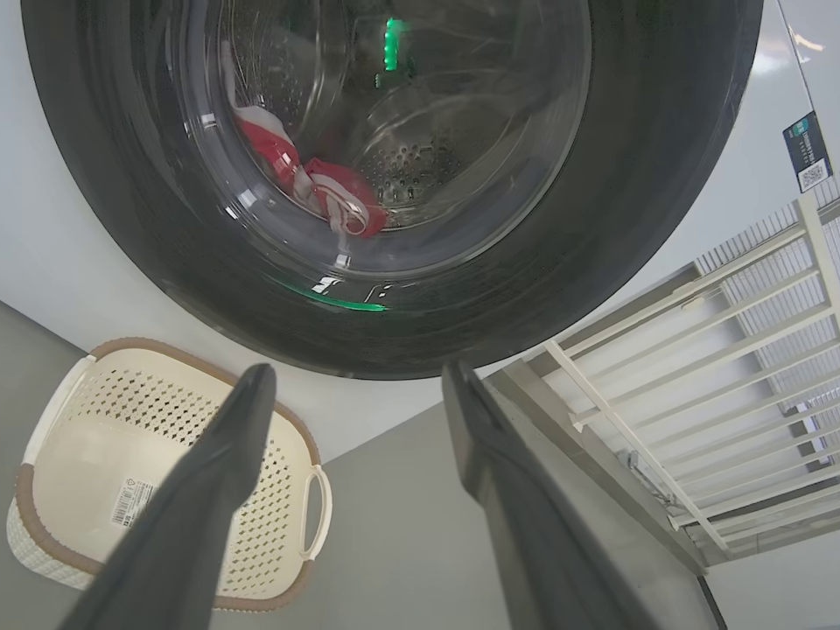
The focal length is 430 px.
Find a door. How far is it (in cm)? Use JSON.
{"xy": [148, 227], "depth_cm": 35.5}
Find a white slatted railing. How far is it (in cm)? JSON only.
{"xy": [759, 350], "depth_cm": 118.8}
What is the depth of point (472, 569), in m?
0.861
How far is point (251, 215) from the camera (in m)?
0.391
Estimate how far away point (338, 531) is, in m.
0.664
